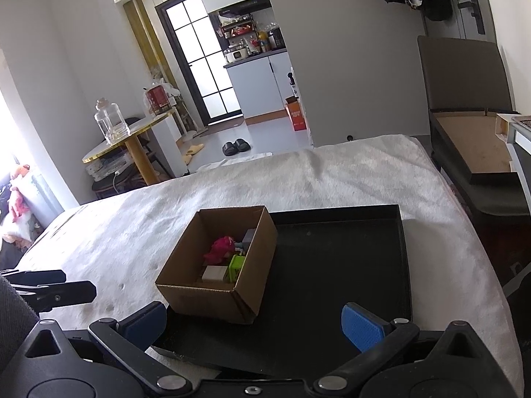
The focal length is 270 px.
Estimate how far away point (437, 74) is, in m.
0.599
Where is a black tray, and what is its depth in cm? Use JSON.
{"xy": [348, 253], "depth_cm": 45.3}
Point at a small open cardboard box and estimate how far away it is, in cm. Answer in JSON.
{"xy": [216, 301], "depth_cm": 37.3}
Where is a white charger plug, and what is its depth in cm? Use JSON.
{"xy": [214, 272], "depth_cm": 48.7}
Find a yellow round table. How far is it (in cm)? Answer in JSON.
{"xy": [128, 132], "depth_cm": 101.8}
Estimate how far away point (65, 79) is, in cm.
135.6
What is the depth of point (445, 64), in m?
0.572
